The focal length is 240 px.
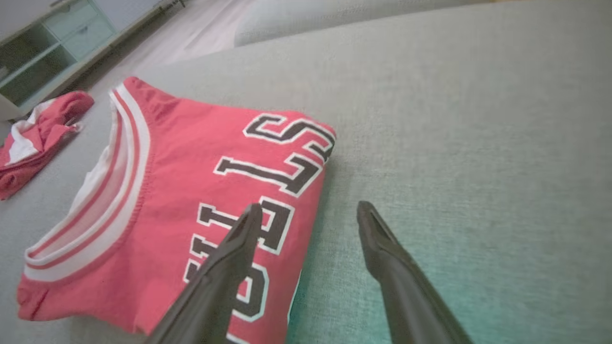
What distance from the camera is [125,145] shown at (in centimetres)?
18.7

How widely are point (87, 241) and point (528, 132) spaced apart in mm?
301

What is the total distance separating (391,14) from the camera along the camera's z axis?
0.439m

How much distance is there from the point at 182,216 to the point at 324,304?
0.335 ft

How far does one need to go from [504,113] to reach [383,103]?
0.273 ft

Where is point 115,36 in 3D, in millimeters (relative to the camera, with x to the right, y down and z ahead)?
(-1600, -1301, 1893)

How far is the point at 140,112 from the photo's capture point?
193mm

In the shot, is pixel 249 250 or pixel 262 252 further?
pixel 262 252

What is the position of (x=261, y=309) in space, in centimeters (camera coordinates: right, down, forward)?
(-2.2, 5.8, 11.4)

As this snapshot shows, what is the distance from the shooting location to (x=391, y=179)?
0.508 ft

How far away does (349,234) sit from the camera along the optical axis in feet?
0.478

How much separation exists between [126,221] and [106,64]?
107.63 inches

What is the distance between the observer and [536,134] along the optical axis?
14.4cm

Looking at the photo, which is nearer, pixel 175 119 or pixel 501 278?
pixel 501 278

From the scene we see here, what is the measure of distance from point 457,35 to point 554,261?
0.225 m

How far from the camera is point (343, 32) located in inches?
11.88

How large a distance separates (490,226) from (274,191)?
0.120 metres

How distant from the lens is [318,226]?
6.07 inches

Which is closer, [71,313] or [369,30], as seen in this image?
[71,313]

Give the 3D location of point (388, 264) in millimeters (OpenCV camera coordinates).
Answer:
(27, 24, 77)

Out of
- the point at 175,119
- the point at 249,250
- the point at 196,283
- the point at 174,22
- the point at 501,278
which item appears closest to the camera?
the point at 196,283

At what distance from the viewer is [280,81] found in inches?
10.22

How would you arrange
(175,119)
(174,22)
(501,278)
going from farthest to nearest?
(174,22), (175,119), (501,278)
